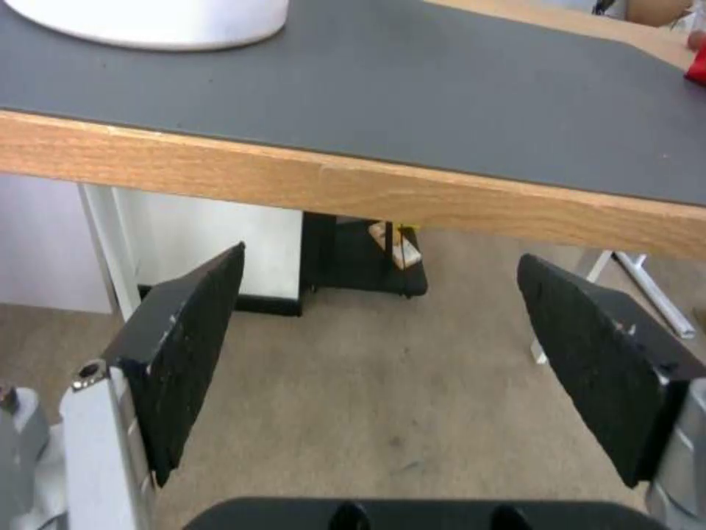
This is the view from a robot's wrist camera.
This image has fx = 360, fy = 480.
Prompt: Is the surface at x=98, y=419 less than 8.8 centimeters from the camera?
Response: Yes.

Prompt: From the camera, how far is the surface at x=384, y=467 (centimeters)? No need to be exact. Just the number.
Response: 87

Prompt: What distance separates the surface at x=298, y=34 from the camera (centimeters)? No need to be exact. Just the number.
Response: 28

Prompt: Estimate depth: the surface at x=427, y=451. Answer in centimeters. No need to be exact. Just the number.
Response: 91

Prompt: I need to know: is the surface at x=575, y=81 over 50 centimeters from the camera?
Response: No.

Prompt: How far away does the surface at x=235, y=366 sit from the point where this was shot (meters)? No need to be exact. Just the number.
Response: 0.99

